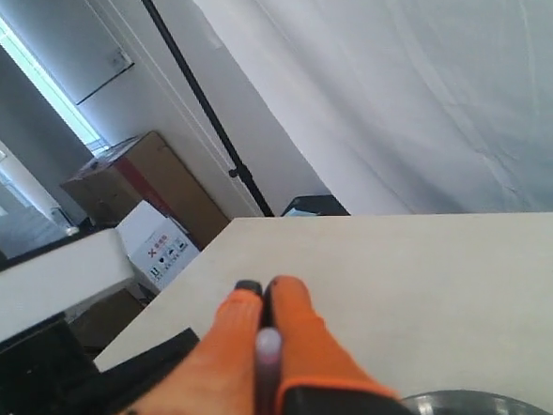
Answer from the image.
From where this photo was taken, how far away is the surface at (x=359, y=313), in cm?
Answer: About 57.5 centimetres from the camera.
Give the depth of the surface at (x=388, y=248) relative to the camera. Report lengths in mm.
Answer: It's about 650 millimetres away.
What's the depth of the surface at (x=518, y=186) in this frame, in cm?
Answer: Looks like 81.8 centimetres.
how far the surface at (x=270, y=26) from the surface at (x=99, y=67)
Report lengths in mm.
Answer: About 1776 millimetres apart.
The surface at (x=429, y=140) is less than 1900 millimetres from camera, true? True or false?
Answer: True
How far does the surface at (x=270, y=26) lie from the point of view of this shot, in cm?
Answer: The camera is 102.3 centimetres from the surface at (x=270, y=26).
